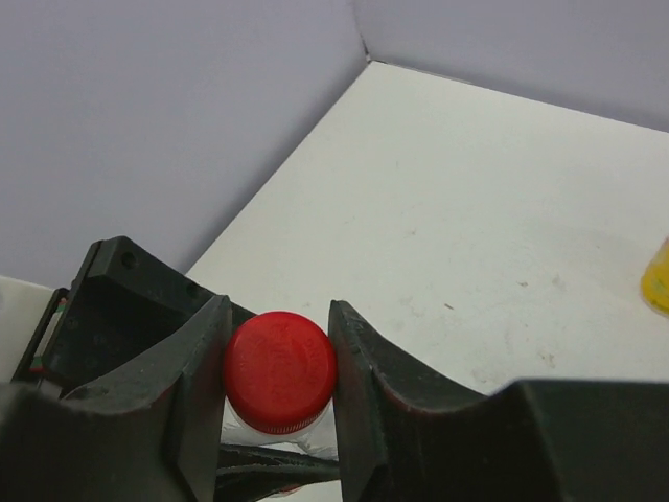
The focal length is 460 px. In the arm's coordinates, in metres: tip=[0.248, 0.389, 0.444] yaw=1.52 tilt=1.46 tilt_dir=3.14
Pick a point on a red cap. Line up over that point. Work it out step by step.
Red cap: pixel (280, 370)
Spot straight below the gripper: (439, 472)
Error right in the picture ~ 0.007 m (measured in the arm's xy plane; from this camera angle, the point appears left of the landing spot)
Error up in the picture ~ -0.027 m (measured in the arm's xy plane; from this camera angle, the point appears above the landing spot)
Picture right, in the arm's axes = (cos(yaw), sin(yaw)) = (cos(1.52), sin(1.52)) = (0.051, 0.999)
Picture up, in the arm's axes = (-sin(yaw), cos(yaw)) = (-0.999, 0.051)
Move = error right * picture right + error up * picture up = 0.007 * (0.051, 0.999) + (-0.027) * (-0.999, 0.051) = (0.027, 0.006) m
Target = tip + move = (0.248, 0.389) + (0.027, 0.006) = (0.275, 0.395) m
Length of the move = sqrt(0.027**2 + 0.006**2) = 0.028 m
Lined up already (within 0.02 m)? 0.028 >= 0.02, so no
